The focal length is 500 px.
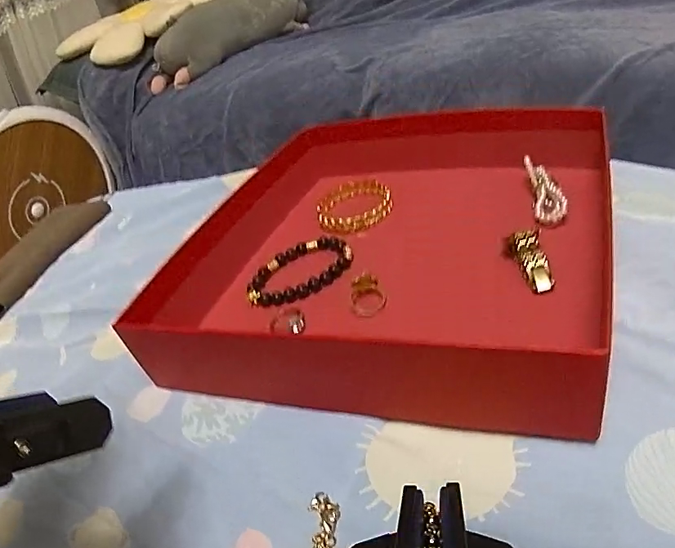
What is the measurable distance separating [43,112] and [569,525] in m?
1.344

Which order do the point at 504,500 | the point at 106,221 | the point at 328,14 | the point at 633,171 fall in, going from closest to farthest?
1. the point at 504,500
2. the point at 633,171
3. the point at 106,221
4. the point at 328,14

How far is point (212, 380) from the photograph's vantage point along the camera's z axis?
0.245 meters

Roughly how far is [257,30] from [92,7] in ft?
2.494

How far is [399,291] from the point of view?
279 millimetres

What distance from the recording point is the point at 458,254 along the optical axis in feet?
0.953

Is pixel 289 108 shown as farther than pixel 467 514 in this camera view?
Yes

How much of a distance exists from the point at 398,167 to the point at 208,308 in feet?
0.610

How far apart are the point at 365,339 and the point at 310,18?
139.3 cm

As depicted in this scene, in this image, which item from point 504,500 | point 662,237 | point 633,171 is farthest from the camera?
point 633,171

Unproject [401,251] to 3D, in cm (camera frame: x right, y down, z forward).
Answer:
(3.9, -1.4, 30.9)

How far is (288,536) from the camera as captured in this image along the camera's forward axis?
7.00 inches

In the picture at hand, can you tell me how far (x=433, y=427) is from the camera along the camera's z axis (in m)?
0.199

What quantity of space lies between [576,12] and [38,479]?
3.435 ft

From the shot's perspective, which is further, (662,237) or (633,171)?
(633,171)

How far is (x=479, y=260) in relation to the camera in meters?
0.280

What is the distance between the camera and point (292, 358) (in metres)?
0.204

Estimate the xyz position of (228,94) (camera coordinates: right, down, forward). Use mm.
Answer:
(-243, -390, 1025)

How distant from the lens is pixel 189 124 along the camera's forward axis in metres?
1.091

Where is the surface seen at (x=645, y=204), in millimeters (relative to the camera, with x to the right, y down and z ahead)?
(196, -54, 283)

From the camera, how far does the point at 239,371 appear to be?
0.746 ft

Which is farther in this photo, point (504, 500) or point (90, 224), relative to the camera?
point (90, 224)

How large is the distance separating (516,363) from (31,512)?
272 millimetres
